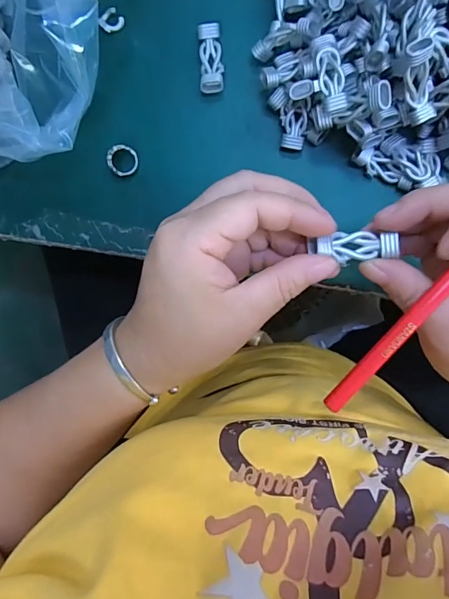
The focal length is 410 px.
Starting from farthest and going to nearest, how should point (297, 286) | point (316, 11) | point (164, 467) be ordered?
point (316, 11) > point (297, 286) > point (164, 467)

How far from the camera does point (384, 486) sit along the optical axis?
18.4cm

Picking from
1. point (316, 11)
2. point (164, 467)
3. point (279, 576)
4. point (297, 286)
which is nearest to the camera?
point (279, 576)

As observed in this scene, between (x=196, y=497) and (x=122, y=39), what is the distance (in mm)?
294

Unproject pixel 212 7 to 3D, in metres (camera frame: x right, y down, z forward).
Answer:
(-0.008, -0.202, 0.285)

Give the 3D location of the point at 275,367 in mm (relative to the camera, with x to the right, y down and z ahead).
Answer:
(42, 55, 339)

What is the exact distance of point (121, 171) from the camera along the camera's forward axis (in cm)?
28.7

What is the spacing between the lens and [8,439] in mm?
217

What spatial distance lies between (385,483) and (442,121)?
0.713 ft

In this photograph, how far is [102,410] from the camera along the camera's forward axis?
0.680 ft

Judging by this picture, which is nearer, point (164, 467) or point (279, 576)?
point (279, 576)

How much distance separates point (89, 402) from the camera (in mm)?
208

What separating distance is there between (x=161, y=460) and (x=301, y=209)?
127 millimetres

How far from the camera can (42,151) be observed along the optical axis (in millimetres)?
260

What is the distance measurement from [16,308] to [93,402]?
919mm

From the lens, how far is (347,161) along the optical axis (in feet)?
0.925

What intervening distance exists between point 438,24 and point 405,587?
0.896 ft

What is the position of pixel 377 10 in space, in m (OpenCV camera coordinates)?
(0.089, -0.167, 0.238)

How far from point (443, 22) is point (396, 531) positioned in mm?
260

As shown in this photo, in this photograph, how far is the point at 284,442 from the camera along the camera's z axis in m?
0.198

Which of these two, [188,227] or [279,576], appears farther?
[188,227]

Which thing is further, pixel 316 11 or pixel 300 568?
pixel 316 11

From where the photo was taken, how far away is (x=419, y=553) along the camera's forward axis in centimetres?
15.4
